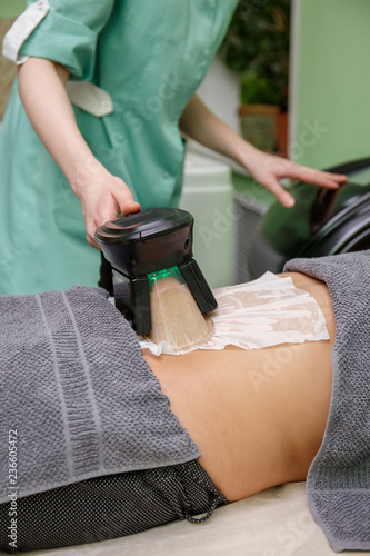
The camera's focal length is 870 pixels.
Seen from the camera, the plastic wrap on skin near (x=258, y=317) lies at a depth of 1.29 metres.
The picture puts the suction applicator near (x=158, y=276) at a depth of 1.22 metres.
The picture puts the green element on device near (x=166, y=275) at a depth of 1.22 metres.
Looking through the camera, point (x=242, y=150) is about 1.88 metres away.
Along the camera's viewing axis, point (x=185, y=353) is 1.24 metres out.
The range from the camera to point (x=0, y=405) is 1.09 metres.
In camera coordinates, point (x=366, y=406) has a depth of 1.19 metres.
